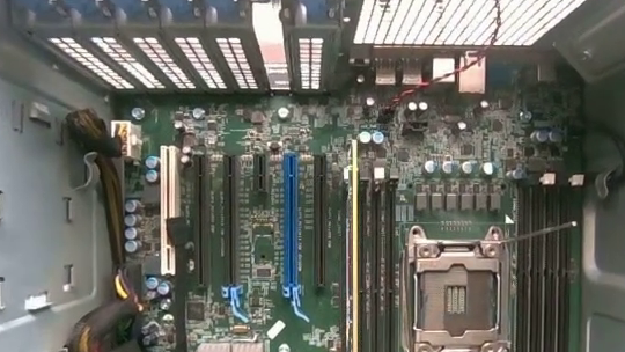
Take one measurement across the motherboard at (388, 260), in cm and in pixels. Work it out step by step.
Actual span ≈ 31.2 cm
Edges: (138, 264), (578, 257)
Apparent span = √((578 - 138)² + (264 - 257)²) = 440 px
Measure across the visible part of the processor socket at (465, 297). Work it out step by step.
Actual span ≈ 7.7 cm
Edges: (400, 298), (508, 297)
Apparent span = √((508 - 400)² + (298 - 297)²) = 108 px
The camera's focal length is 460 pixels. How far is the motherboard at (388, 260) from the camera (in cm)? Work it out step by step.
Depth = focal length × actual span / apparent span = 460 × 31.2 / 440 = 32.6 cm
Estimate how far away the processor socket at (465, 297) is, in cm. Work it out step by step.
Depth = focal length × actual span / apparent span = 460 × 7.7 / 108 = 32.8 cm
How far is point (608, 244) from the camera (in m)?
0.305
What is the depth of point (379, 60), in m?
0.301
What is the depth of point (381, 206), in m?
0.318
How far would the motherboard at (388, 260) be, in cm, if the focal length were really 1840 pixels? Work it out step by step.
Depth = focal length × actual span / apparent span = 1840 × 31.2 / 440 = 130.5 cm
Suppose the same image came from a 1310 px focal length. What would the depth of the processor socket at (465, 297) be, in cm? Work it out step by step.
Depth = focal length × actual span / apparent span = 1310 × 7.7 / 108 = 93.4 cm
